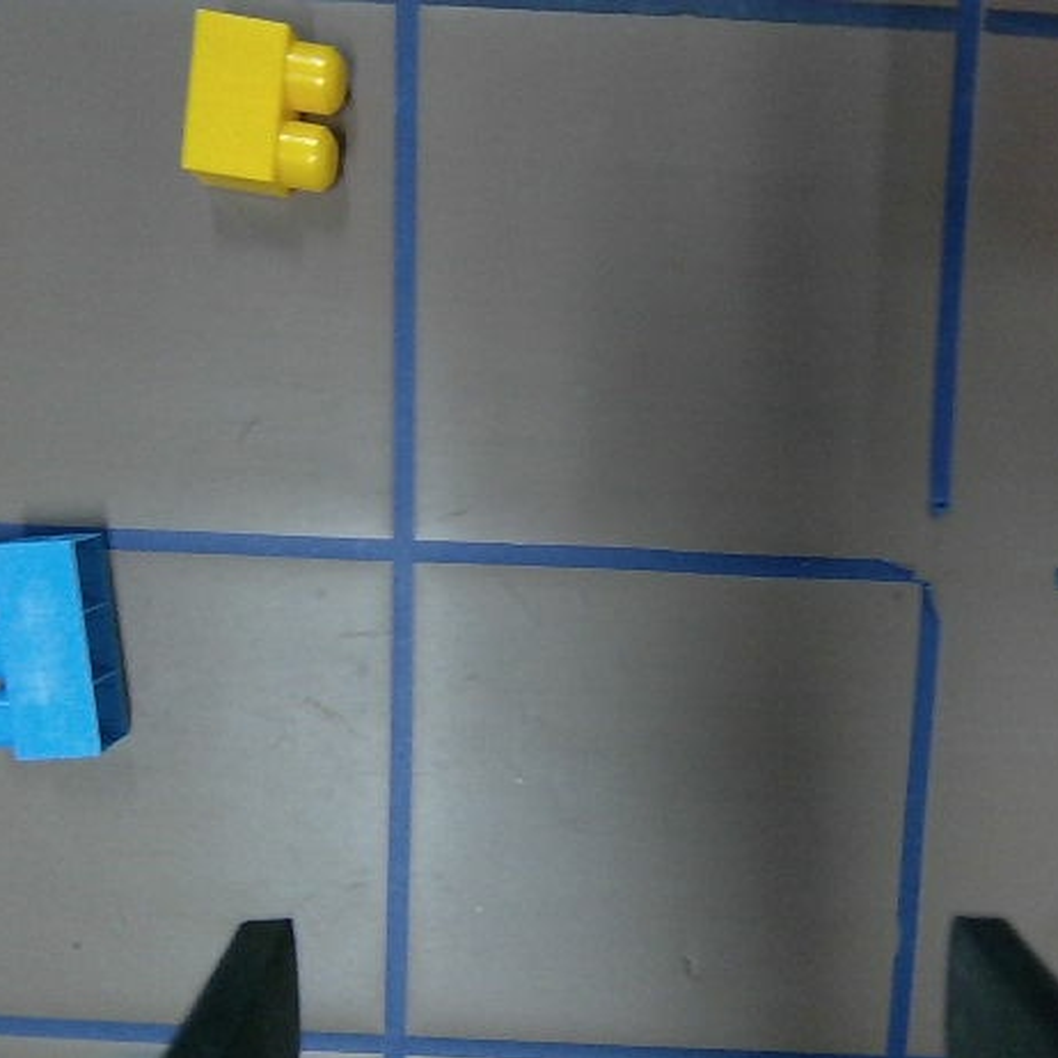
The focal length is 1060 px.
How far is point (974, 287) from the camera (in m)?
0.468
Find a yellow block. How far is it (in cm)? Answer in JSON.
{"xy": [253, 74], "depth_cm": 42.6}
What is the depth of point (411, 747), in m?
0.490
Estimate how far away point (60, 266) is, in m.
0.464
